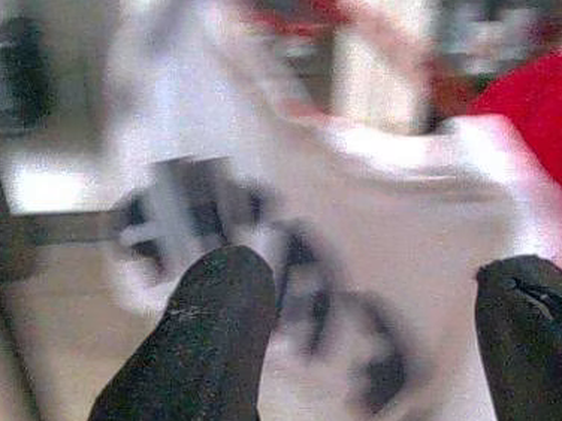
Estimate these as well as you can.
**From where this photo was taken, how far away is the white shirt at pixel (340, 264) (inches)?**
14.2

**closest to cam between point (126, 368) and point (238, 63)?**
point (126, 368)

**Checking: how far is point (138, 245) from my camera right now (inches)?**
20.0

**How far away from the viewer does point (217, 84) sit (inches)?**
15.4

